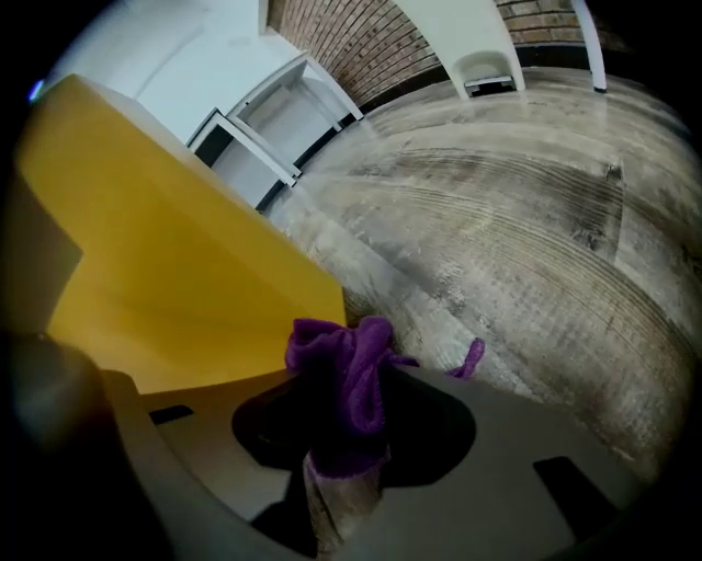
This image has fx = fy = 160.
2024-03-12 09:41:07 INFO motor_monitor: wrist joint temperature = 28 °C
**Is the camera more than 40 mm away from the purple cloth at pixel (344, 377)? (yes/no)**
yes

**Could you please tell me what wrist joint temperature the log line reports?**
The log line reports a wrist joint temperature of 28 °C.

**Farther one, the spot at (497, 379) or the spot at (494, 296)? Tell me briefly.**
the spot at (494, 296)

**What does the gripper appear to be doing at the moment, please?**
It appears to be holding or picking up a piece of soft fabric.

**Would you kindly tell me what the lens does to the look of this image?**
The wide, fisheye-style view bends straight lines into curves and leaves the corners dark.

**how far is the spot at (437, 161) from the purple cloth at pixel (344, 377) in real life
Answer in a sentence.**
I'd say 281 mm.

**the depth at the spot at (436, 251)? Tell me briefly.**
Looks like 137 mm.

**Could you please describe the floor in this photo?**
The floor has a greyish-brown, weathered wood-plank look.

